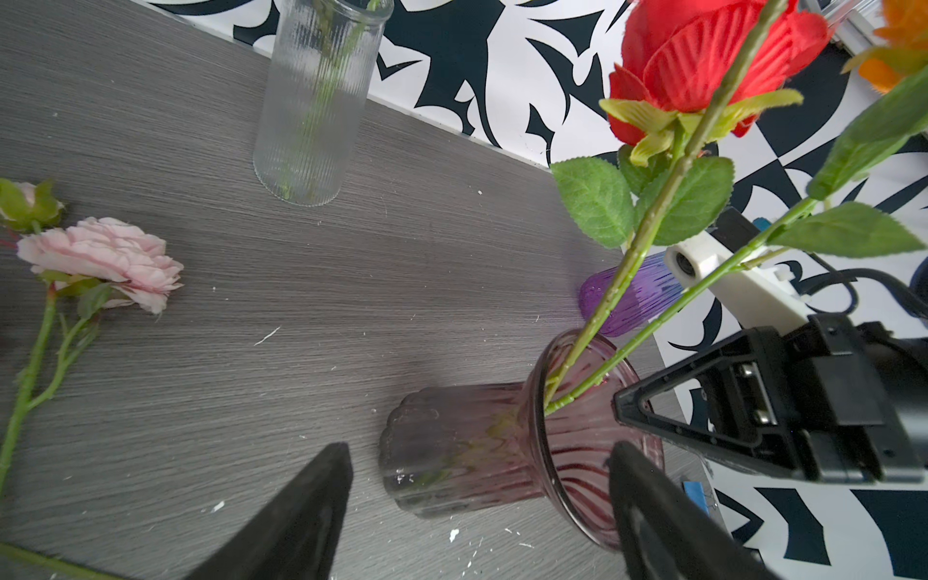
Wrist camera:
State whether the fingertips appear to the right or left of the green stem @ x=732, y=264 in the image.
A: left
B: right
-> A
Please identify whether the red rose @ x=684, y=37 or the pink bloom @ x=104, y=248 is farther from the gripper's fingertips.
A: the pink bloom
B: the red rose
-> A
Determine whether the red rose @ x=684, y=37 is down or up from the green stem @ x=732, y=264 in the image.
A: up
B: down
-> A
